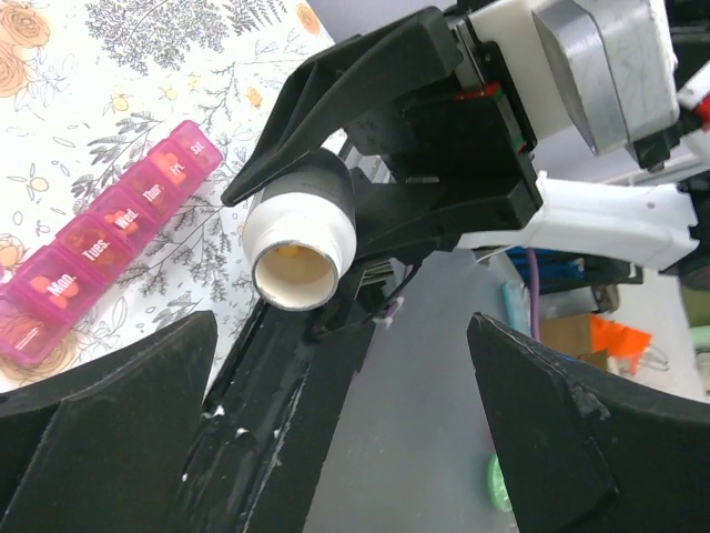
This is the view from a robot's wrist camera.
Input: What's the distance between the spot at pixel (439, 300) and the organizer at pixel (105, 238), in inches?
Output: 17.7 inches
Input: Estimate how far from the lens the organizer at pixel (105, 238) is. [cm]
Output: 26.1 centimeters
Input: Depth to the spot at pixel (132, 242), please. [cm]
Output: 27.4 centimeters
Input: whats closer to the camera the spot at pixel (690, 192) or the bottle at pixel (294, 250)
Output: the bottle at pixel (294, 250)
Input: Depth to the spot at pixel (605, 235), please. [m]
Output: 0.365 meters
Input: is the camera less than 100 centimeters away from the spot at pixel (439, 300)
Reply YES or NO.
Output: YES
